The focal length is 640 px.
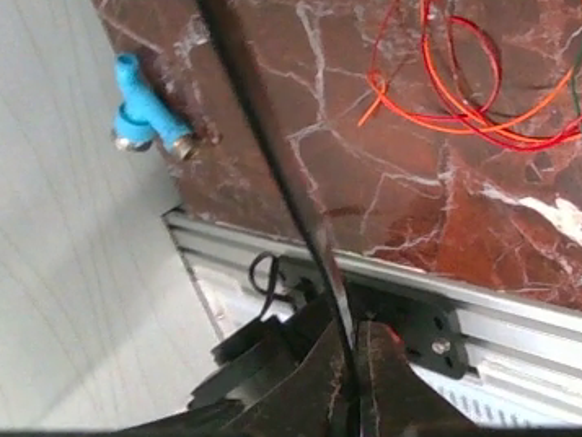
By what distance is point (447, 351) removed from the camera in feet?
1.44

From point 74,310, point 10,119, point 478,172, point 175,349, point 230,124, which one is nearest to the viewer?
point 478,172

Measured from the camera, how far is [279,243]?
1.881ft

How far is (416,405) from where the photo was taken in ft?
0.29

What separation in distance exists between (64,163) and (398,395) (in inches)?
25.18

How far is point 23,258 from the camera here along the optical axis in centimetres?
66.5

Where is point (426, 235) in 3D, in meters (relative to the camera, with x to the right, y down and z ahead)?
(0.089, 0.011, 0.414)

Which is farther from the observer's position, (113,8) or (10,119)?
(10,119)

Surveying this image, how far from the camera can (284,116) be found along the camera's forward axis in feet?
1.55

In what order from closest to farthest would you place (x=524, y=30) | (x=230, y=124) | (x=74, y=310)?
1. (x=524, y=30)
2. (x=230, y=124)
3. (x=74, y=310)

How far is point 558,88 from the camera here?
287 millimetres

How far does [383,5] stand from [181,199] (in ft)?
1.50

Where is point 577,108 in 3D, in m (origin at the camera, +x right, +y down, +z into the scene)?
(0.133, -0.051, 0.285)

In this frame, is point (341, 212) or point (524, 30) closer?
point (524, 30)

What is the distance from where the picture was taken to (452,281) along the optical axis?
1.365 ft

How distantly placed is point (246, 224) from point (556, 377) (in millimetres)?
320

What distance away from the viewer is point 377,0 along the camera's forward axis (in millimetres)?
349

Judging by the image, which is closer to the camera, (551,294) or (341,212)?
(551,294)

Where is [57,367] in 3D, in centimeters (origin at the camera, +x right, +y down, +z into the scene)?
(-24.7, 16.0, 70.3)

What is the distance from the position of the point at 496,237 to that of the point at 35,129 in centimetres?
47.9

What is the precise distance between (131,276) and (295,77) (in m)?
0.39

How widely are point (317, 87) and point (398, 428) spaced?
365 millimetres

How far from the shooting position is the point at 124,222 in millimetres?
728
